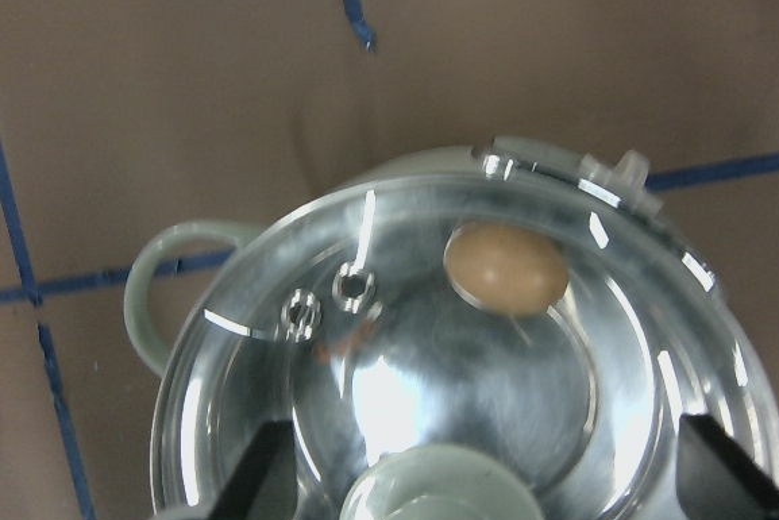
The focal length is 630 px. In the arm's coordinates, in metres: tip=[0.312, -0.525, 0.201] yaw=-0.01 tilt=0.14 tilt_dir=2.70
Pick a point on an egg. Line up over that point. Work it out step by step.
Egg: at (505, 268)
Where the gripper would land: (497, 312)
Gap right in the image ≈ 0.004 m
Gap up in the image ≈ 0.022 m
Image right, in the arm's axes = (cos(yaw), sin(yaw)) = (cos(-0.01), sin(-0.01)) = (1.000, -0.010)
Image up, in the arm's axes = (-sin(yaw), cos(yaw)) = (0.010, 1.000)
Move = gap right × image right + gap up × image up = 0.004 × (1.000, -0.010) + 0.022 × (0.010, 1.000) = (0.004, 0.022) m
Goal = tip + move = (0.312, -0.525) + (0.004, 0.022) = (0.316, -0.503) m
Distance to move = √(0.004² + 0.022²) = 0.022 m
Lined up already (within 0.02 m)? 0.022 ≥ 0.02, so no
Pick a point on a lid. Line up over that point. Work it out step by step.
Lid: at (343, 326)
Where the gripper would land: (497, 312)
Gap right in the image ≈ -0.080 m
Gap up in the image ≈ -0.013 m
Image right, in the arm's axes = (cos(yaw), sin(yaw)) = (cos(-0.01), sin(-0.01)) = (1.000, -0.010)
Image up, in the arm's axes = (-sin(yaw), cos(yaw)) = (0.010, 1.000)
Move = gap right × image right + gap up × image up = -0.080 × (1.000, -0.010) + (-0.013) × (0.010, 1.000) = (-0.080, -0.012) m
Goal = tip + move = (0.312, -0.525) + (-0.080, -0.012) = (0.232, -0.537) m
Distance to move = √((-0.080)² + (-0.012)²) = 0.081 m
Lined up already (within 0.02 m)? 0.081 ≥ 0.02, so no
